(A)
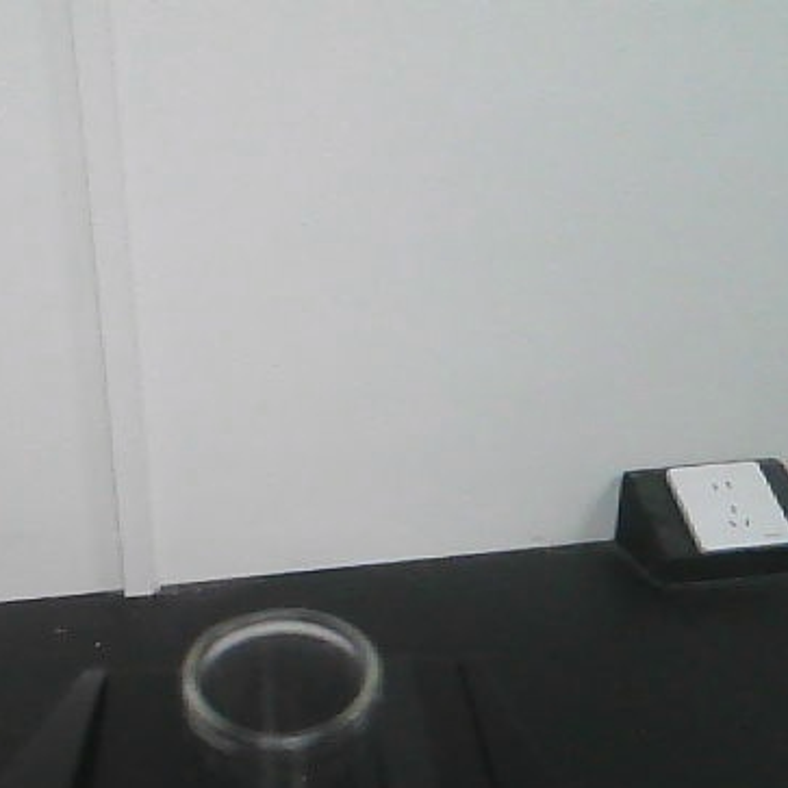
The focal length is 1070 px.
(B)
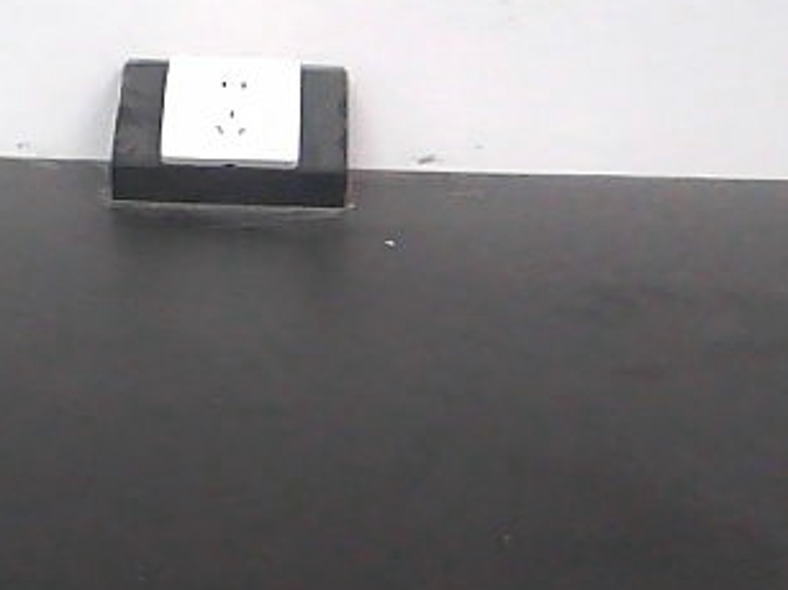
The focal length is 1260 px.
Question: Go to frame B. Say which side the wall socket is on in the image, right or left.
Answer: left

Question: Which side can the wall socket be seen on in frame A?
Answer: right

